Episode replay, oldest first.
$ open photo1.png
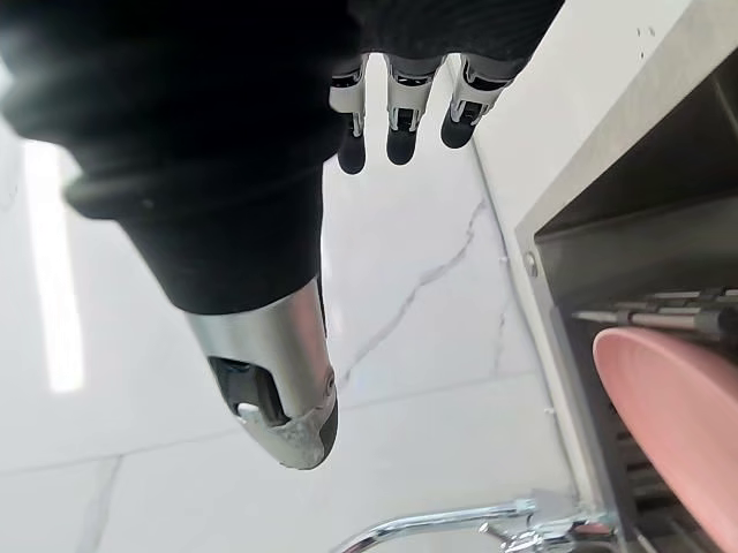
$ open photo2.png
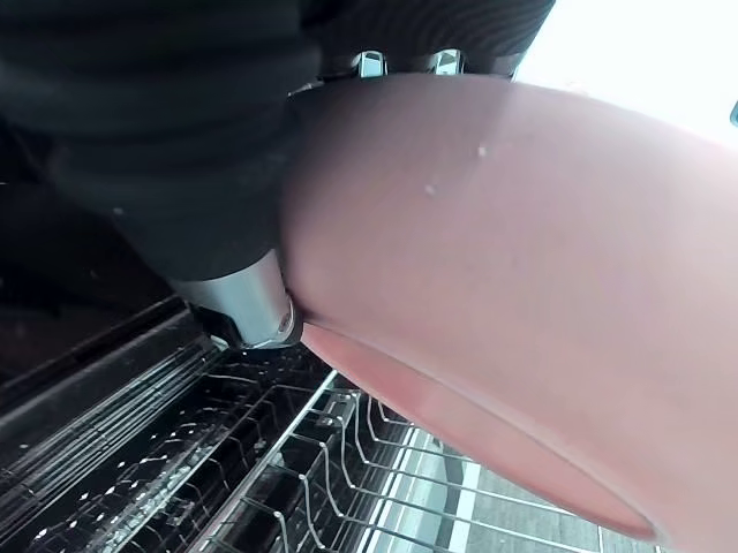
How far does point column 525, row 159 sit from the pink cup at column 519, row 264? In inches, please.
0.7

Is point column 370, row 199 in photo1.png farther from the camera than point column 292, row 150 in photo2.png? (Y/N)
Y

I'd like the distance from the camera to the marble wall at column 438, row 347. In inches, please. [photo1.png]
20.1

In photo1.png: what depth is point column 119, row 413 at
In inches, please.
21.1

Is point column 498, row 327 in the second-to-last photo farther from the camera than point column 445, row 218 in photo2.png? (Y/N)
Y

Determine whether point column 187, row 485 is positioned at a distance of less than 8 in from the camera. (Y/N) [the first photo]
N

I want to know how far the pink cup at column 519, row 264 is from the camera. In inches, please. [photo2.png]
2.6

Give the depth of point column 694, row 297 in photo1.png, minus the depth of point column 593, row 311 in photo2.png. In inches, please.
4.7

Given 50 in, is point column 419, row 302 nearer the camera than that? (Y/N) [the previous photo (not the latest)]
Y

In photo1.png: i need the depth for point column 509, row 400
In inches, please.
18.8

